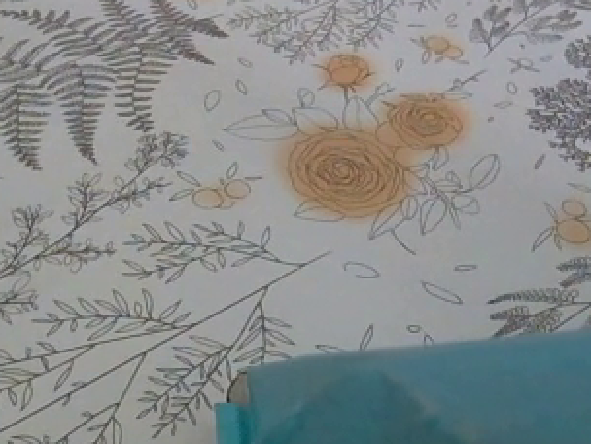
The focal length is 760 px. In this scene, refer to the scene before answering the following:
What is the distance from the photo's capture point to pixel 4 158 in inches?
9.77

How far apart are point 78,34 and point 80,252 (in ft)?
0.370

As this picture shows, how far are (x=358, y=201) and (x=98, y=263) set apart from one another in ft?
0.278

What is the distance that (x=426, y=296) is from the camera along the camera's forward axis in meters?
0.223

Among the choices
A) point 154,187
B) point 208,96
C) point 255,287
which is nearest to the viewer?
point 255,287

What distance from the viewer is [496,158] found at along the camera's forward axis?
0.881ft

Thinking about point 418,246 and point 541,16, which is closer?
point 418,246

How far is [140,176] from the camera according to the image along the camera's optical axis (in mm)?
248

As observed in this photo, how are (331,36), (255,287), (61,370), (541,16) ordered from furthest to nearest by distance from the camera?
(541,16), (331,36), (255,287), (61,370)

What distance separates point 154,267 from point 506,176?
12.5 cm

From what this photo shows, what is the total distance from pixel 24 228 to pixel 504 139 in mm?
168

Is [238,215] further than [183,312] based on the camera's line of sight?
Yes

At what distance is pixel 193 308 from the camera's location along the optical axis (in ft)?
0.700

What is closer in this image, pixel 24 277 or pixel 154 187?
pixel 24 277

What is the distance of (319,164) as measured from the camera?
25.9 centimetres

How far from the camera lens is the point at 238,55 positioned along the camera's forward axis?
11.71 inches

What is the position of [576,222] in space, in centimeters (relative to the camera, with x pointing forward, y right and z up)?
(25.0, 9.3, 0.0)

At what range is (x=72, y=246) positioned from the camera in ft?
0.739

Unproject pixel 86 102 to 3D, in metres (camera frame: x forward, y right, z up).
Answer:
(0.271, -0.074, 0.042)

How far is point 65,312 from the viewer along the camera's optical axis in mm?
209

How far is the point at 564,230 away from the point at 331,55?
0.115 metres

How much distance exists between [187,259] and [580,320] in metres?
0.118

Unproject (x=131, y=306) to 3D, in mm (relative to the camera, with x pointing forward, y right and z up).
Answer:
(212, -46, -24)
